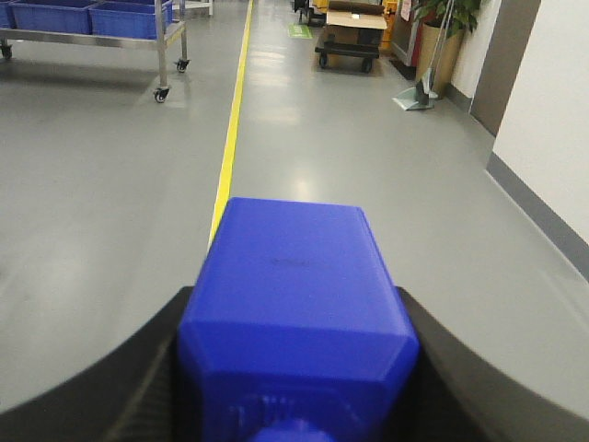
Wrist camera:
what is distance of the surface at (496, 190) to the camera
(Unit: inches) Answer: 95.5 in
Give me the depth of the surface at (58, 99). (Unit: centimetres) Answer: 298.2 cm
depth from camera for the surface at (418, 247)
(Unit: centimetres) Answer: 190.7 cm
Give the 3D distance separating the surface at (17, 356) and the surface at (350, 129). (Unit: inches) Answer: 88.2 in
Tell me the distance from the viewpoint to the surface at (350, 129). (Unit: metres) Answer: 2.979 m
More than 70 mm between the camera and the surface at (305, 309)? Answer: yes
